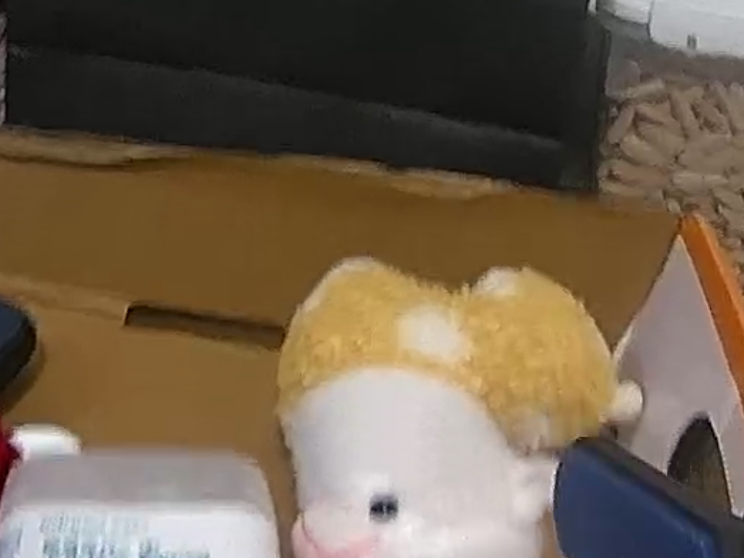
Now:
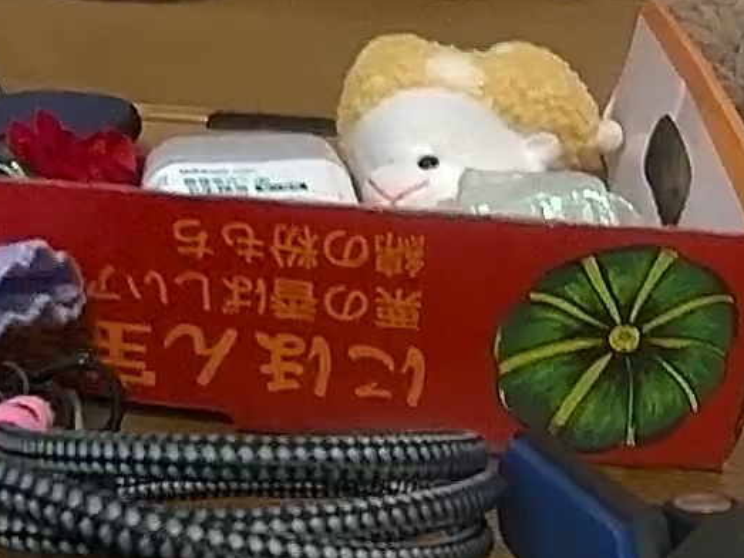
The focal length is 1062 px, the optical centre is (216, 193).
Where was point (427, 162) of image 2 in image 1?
[382, 508]
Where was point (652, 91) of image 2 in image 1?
[688, 364]
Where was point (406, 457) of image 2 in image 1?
out of view
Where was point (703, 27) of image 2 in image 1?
out of view
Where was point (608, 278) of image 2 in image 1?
out of view
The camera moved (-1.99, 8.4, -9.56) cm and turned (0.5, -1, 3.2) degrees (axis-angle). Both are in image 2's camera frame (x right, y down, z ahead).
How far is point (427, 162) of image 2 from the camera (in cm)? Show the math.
Same point in image 1: (382, 508)
Lens distortion: too large to triangulate
Depth ≈ 33.6 cm
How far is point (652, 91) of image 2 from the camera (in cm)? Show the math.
Same point in image 1: (688, 364)
Lens distortion: too large to triangulate
Depth ≈ 38.2 cm
